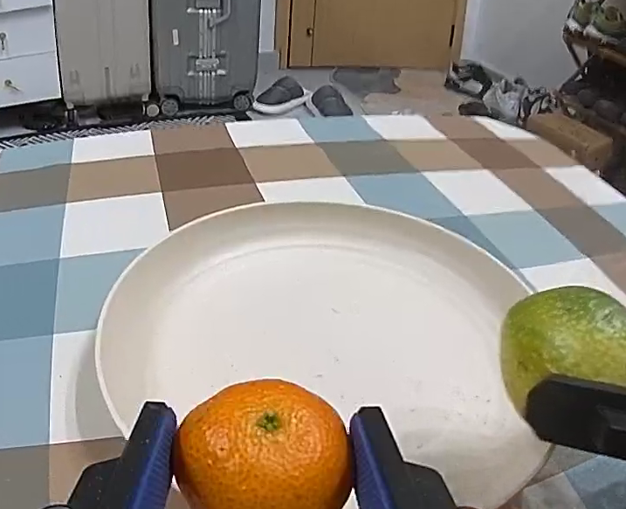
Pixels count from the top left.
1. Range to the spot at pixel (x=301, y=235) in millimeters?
295
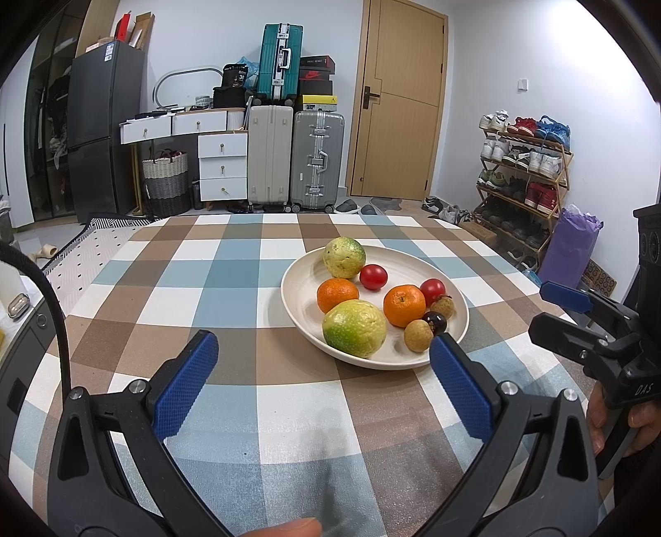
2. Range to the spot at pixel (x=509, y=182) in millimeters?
1326
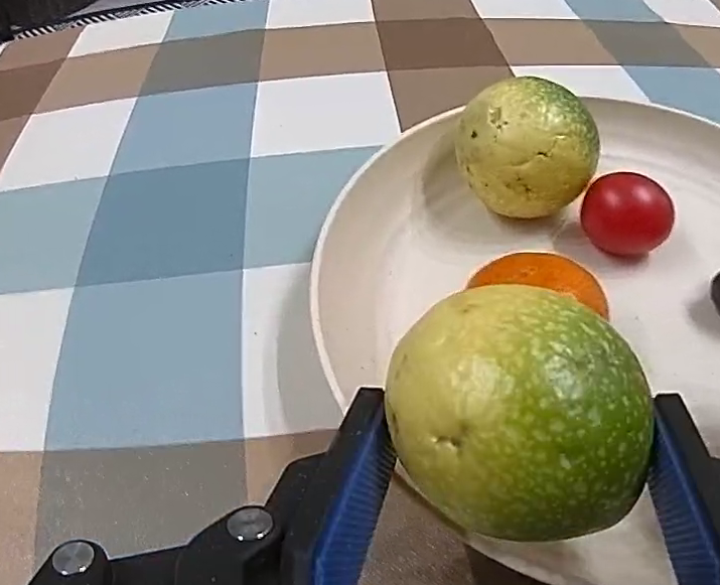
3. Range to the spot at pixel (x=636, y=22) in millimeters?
344
